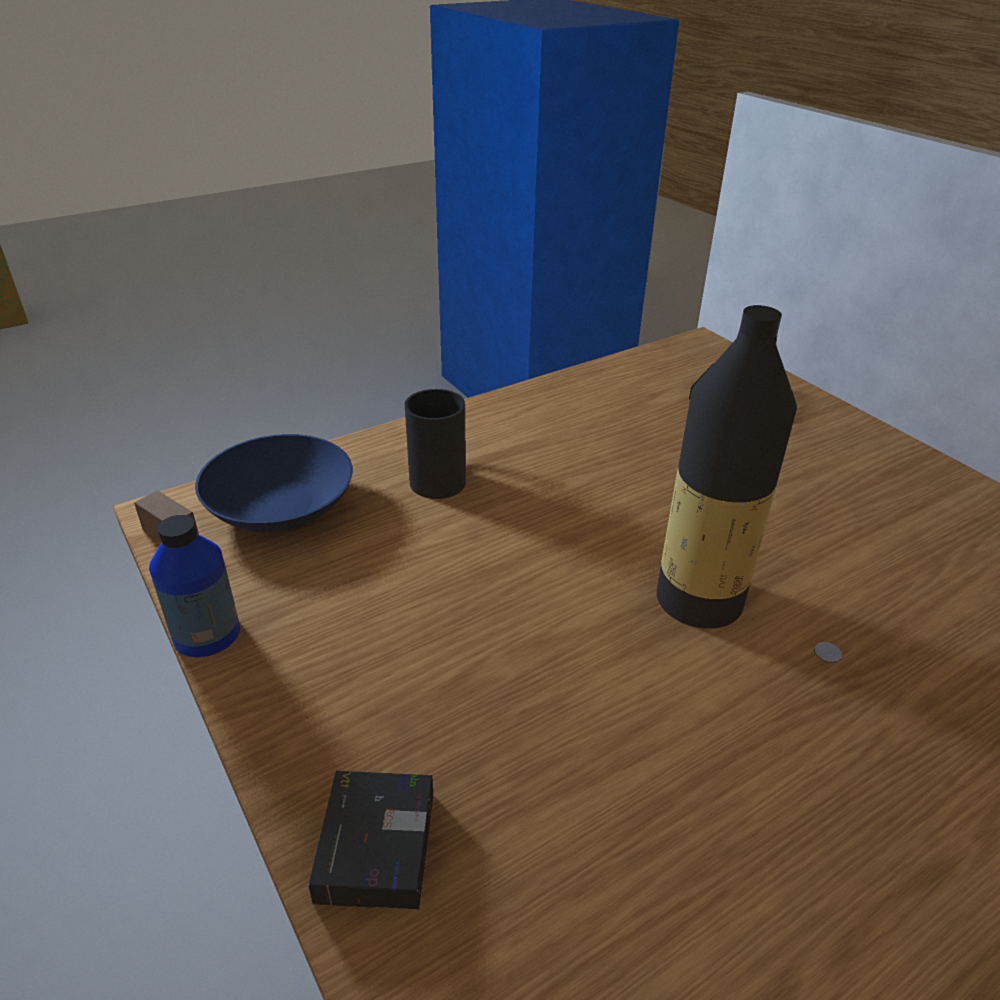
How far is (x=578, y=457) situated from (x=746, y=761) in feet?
1.51

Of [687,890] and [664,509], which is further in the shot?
[664,509]

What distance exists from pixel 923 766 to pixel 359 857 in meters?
0.46

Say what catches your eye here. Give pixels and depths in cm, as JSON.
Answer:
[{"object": "bowl", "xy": [274, 482], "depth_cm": 98.0}]

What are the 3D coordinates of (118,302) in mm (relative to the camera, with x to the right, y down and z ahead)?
(-1695, -878, 3644)

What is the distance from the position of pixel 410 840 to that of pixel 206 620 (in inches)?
11.24

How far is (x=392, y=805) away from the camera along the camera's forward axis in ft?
2.02

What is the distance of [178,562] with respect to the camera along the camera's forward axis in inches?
27.91

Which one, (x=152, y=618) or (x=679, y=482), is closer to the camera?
(x=679, y=482)

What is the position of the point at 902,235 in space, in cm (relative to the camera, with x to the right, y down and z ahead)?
(49.8, -32.7, 101.4)

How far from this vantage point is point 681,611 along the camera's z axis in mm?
802

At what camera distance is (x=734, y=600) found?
787 millimetres

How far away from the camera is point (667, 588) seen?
80.6 cm

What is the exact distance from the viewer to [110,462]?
2.65 m

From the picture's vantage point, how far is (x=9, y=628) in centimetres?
205.9

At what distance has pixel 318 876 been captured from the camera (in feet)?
1.87

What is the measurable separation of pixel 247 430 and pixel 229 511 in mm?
1987

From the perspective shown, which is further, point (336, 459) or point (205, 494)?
point (336, 459)
